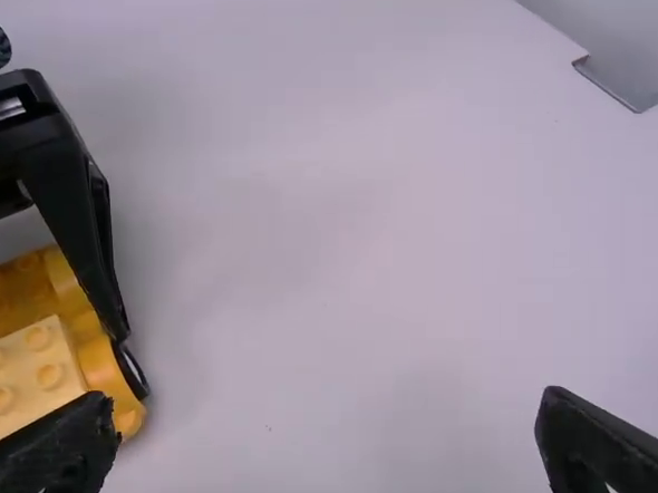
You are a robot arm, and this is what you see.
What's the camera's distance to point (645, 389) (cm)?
approx. 20.7 centimeters
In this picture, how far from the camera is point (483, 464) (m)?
approx. 0.183 meters
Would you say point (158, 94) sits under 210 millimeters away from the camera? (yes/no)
no
